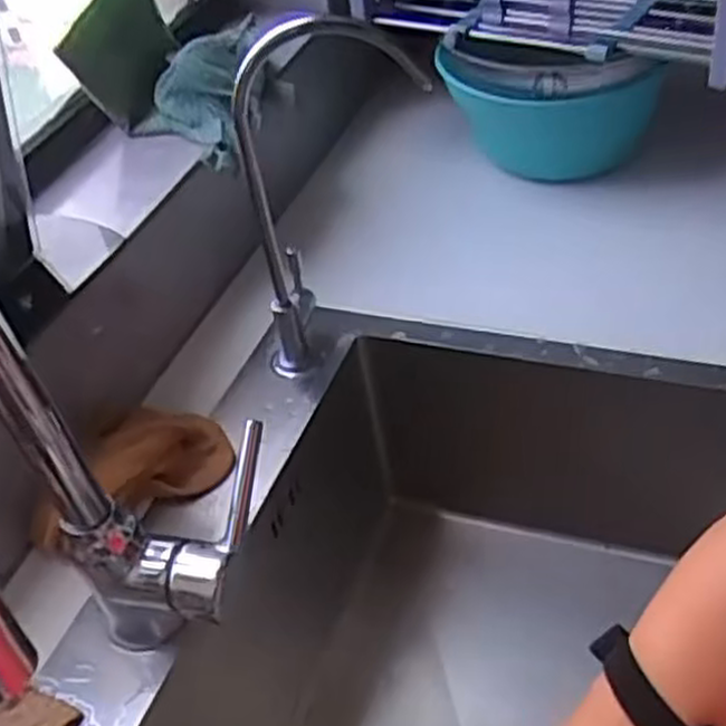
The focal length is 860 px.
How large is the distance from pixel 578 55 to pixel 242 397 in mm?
386

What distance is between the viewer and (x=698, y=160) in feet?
2.676

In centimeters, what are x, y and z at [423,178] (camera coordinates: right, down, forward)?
(6.0, -17.5, 84.0)

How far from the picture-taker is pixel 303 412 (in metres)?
0.643

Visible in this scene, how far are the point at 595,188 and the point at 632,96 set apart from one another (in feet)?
0.338

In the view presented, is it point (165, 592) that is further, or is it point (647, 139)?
point (647, 139)

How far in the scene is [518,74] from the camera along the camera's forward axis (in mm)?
724

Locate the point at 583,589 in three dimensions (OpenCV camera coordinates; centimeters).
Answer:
(19.9, 20.4, 74.5)

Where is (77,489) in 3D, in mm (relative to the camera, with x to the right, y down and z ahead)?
(-140, 64, 431)

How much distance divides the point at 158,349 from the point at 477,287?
308mm

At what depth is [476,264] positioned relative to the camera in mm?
845

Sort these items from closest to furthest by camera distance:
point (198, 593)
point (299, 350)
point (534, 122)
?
point (198, 593) < point (299, 350) < point (534, 122)

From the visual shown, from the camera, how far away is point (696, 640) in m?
0.374

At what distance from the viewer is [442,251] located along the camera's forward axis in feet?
2.784

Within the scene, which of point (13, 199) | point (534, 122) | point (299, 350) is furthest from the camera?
point (534, 122)

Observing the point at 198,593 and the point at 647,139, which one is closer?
the point at 198,593

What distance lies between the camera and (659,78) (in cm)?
72.0

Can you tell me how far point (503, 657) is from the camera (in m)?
0.731

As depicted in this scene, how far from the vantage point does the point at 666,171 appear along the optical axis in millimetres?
816

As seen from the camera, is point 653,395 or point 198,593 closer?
point 198,593

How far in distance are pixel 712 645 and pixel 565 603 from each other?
1.252ft

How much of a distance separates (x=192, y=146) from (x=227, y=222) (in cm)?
6.5

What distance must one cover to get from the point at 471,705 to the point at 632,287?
0.420 meters
